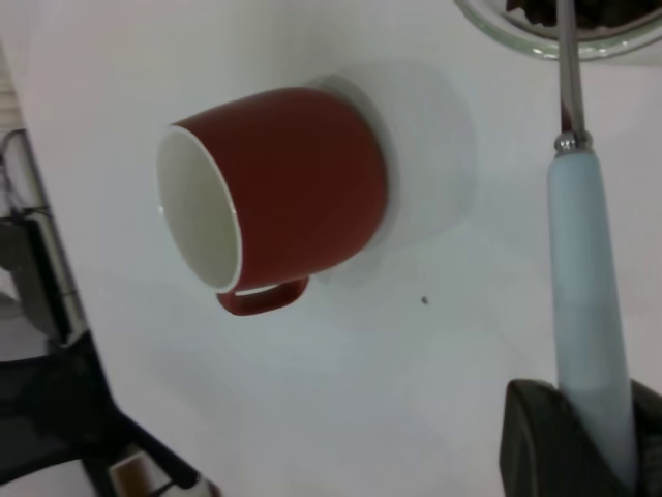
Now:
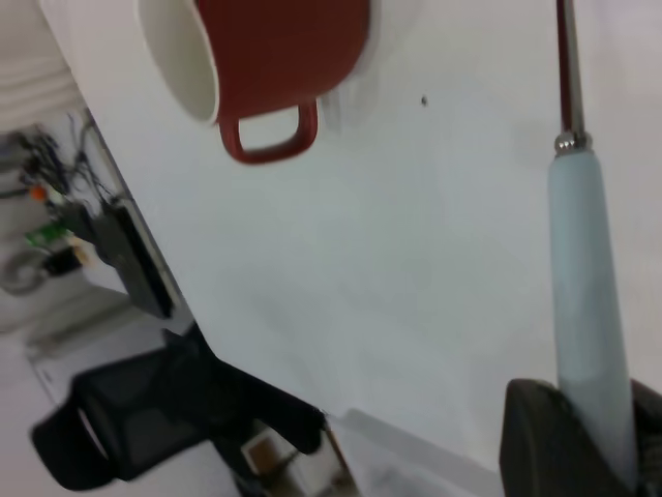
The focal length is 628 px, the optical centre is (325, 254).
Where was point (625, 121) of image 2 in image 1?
hidden
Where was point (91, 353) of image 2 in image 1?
out of view
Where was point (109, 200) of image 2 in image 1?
[21, 210]
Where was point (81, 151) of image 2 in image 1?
[1, 154]
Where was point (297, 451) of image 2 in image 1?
[171, 483]
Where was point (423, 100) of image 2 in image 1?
[423, 300]
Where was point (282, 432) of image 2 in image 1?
[159, 463]
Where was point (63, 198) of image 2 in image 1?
out of view
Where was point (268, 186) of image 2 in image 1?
hidden
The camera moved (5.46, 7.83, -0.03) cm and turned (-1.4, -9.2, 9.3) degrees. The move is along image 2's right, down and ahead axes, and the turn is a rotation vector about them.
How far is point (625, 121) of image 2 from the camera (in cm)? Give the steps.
In image 1: hidden, so can't triangulate
Depth ≈ 22.6 cm
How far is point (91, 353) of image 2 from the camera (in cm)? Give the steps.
In image 1: out of view, so can't triangulate
Depth ≈ 289.3 cm
